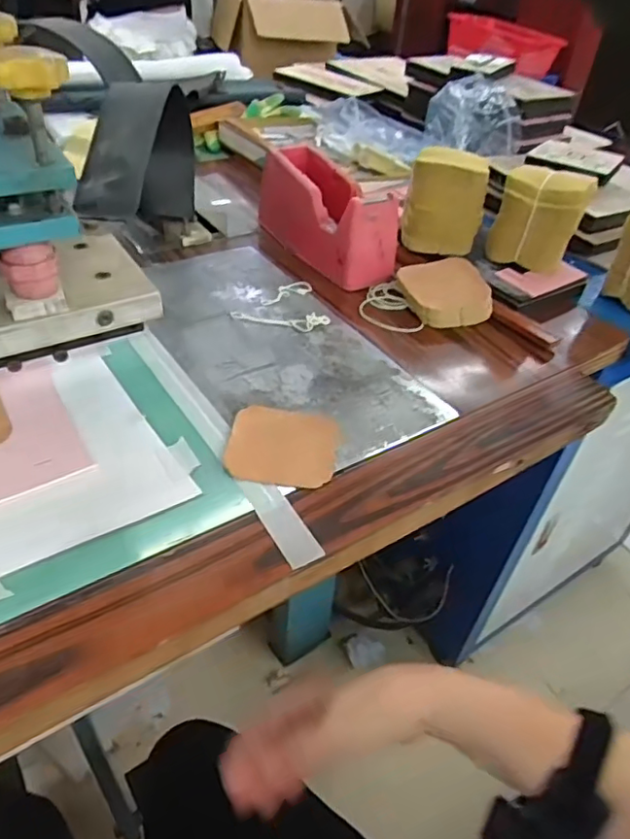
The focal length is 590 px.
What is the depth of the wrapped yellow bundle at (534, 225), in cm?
64.0
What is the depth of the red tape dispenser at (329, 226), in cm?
67.5
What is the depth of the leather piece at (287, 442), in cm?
44.7
